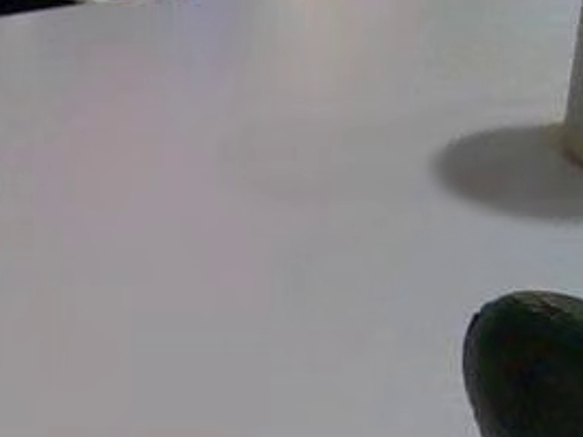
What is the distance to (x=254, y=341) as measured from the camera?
0.252 m

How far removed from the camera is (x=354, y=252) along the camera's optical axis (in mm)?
299

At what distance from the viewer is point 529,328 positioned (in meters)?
0.097

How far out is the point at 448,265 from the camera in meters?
0.289

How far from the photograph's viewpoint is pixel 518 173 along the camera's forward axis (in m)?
0.347

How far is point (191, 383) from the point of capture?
0.770ft

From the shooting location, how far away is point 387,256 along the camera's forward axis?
296 mm

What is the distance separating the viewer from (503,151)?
365mm

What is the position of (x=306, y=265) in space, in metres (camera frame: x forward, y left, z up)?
(0.291, -0.004, -0.015)

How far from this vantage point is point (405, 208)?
0.325 metres
